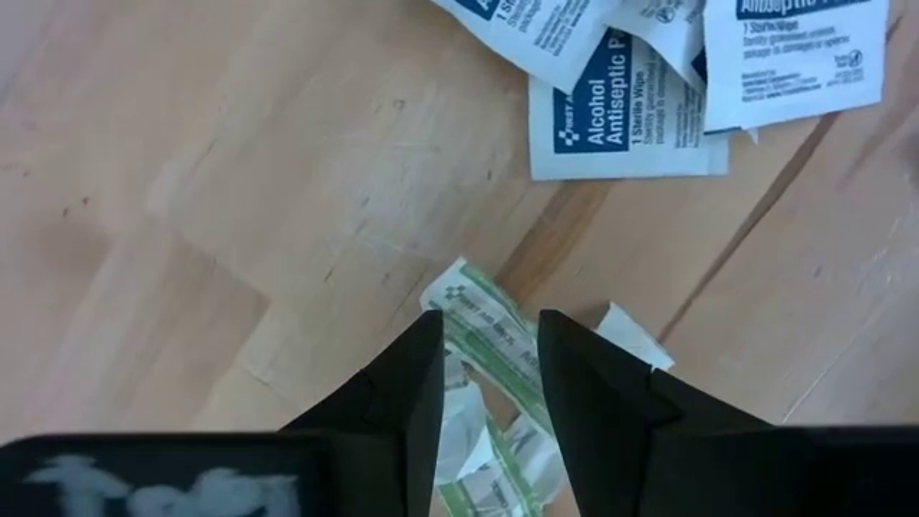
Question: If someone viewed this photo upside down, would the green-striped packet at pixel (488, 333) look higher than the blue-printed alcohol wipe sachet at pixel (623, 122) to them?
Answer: Yes.

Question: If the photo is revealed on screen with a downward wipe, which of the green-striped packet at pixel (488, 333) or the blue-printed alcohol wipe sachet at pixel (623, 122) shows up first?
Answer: The blue-printed alcohol wipe sachet.

